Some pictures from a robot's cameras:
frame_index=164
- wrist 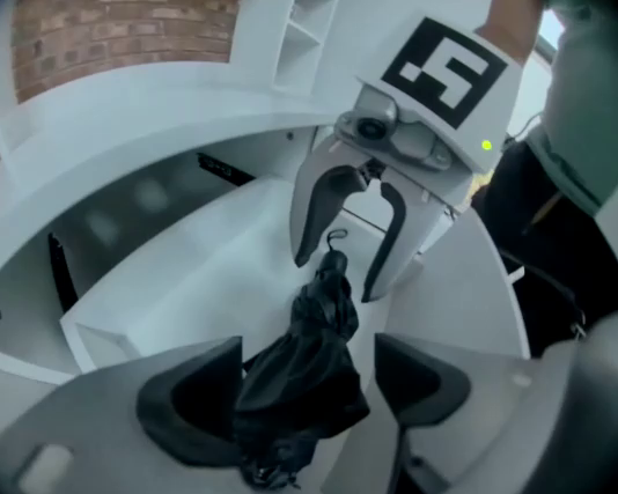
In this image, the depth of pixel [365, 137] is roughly 116 mm.
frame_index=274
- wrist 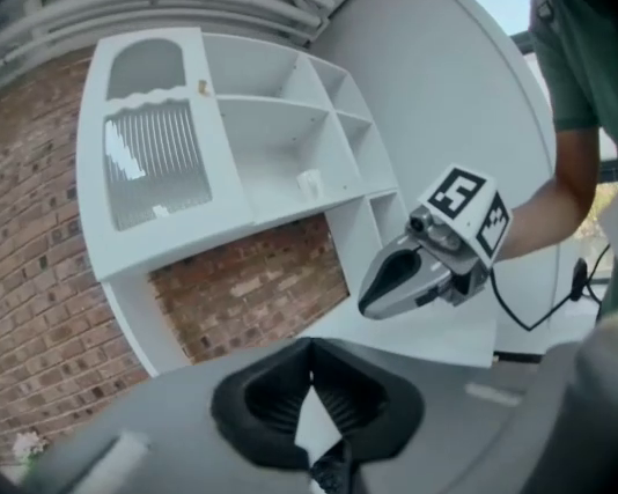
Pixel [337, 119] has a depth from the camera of 541 mm.
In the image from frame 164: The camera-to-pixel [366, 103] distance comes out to 100 mm.
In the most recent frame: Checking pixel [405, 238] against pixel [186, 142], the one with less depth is pixel [405, 238].
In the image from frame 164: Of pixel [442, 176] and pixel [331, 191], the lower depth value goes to pixel [442, 176].
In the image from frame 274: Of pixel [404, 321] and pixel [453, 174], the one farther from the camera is pixel [404, 321].
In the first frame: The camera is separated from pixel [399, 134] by 109 mm.
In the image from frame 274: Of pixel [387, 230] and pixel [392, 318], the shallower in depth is pixel [392, 318].
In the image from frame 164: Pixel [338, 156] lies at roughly 133 mm from the camera.
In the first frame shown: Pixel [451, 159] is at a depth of 105 mm.
